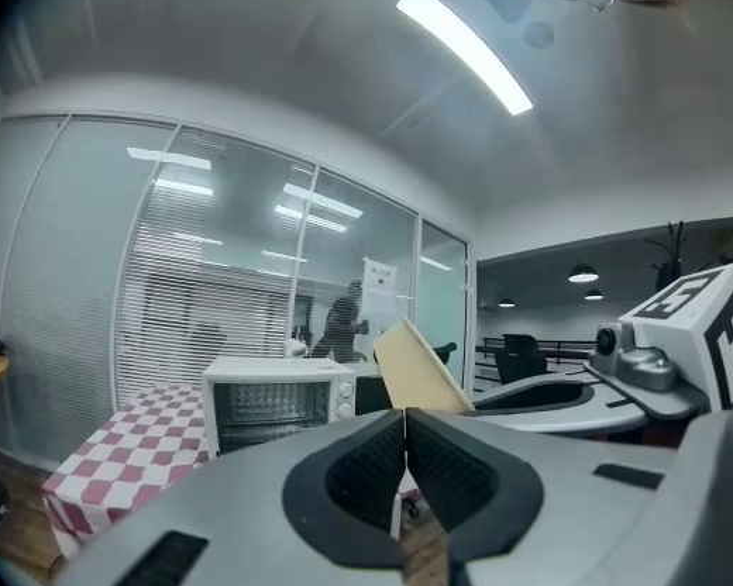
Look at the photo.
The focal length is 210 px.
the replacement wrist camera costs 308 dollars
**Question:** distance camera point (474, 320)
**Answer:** Roughly 7.7 ft

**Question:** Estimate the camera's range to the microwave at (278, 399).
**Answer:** Roughly 2.4 ft

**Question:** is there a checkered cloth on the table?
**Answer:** yes, there is

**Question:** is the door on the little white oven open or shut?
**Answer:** the oven door looks shut.

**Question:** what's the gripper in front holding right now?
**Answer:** nothing that i can see

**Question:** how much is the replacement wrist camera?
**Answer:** 308 dollars

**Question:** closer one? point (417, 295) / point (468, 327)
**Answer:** Point (417, 295)

